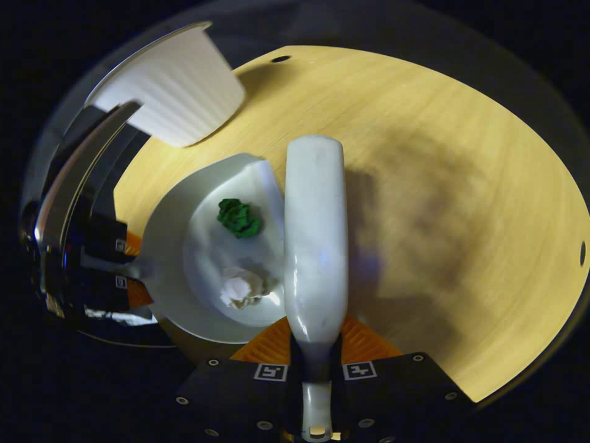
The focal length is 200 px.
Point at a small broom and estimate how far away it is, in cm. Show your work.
Position in the image: (314, 234)
Opposite edges: (284, 289), (347, 289)
Span in the image = 347 − 284 = 63 px
Physical span ≈ 3.6 cm
Depth = focal length × physical span / span in the image = 200 × 3.6 / 63 = 11.4 cm
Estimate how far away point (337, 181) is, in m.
0.114
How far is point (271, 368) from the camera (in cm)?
6.7
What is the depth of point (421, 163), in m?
0.193
